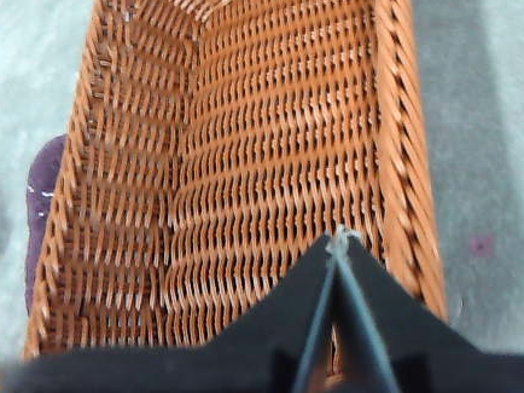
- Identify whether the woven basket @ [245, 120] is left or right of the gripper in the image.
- Left
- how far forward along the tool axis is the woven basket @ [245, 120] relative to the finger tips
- Roughly 0.172 m
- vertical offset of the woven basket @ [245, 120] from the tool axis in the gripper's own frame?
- 0.027 m down
